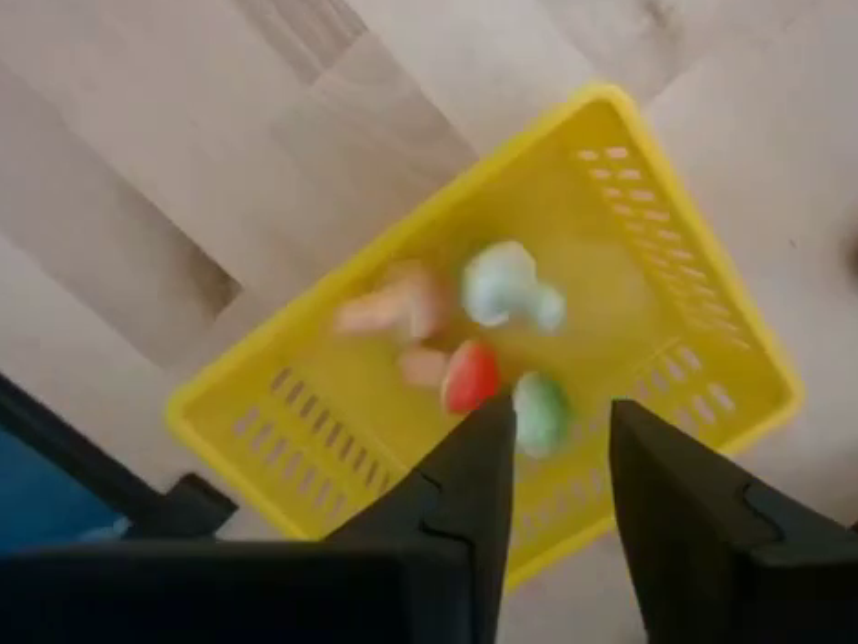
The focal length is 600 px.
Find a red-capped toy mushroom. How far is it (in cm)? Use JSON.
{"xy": [465, 375], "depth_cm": 20.2}
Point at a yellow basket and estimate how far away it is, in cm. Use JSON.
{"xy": [299, 414], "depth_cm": 20.4}
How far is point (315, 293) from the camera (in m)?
0.155
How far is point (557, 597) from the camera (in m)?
0.260
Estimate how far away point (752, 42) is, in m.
0.193
